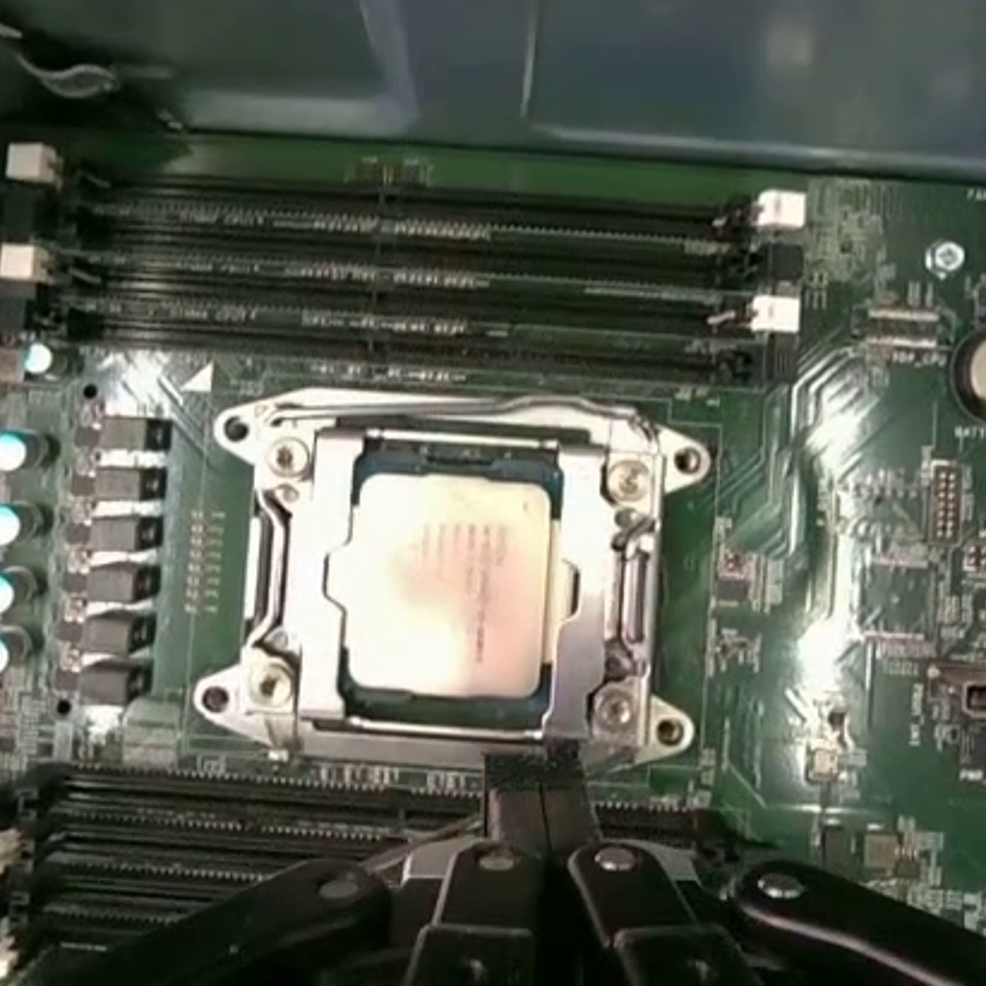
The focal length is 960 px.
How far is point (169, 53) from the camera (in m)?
0.17
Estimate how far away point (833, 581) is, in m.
0.20
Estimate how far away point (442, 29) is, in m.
0.15
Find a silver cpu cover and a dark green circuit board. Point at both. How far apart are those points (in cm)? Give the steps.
Silver cpu cover: pixel (454, 552), depth ≈ 18.9 cm
Dark green circuit board: pixel (881, 548), depth ≈ 19.7 cm
Offset in the image plane ≈ 8.9 cm
Depth offset = 19.7 - 18.9 = 0.8 cm
Distance = sqrt(offset in the image plane^2 + depth offset^2) = sqrt(8.9^2 + 0.8^2) = 8.9 cm
